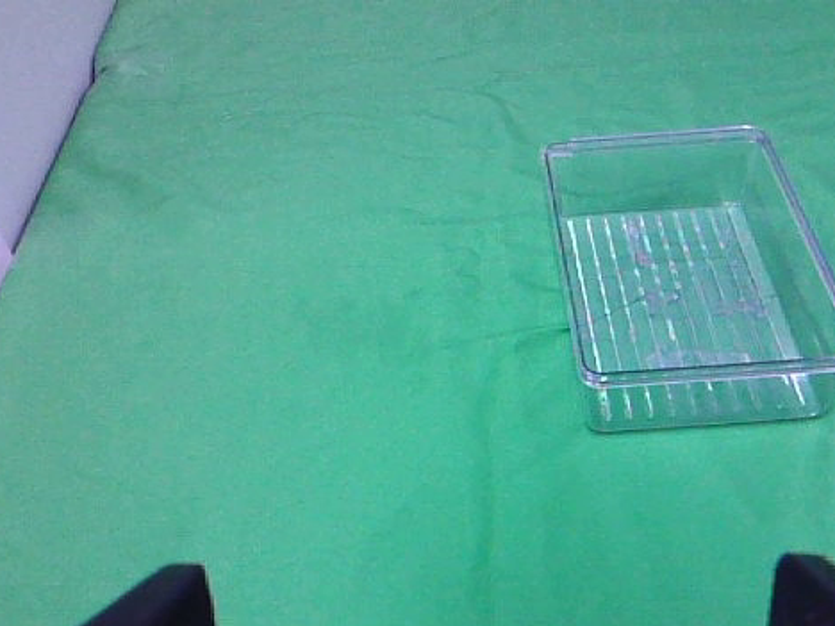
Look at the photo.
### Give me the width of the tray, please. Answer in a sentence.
The span of the tray from edge to edge is 13.8 centimetres.

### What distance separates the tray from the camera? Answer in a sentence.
Measured from the camera, the tray is 52.0 centimetres away.

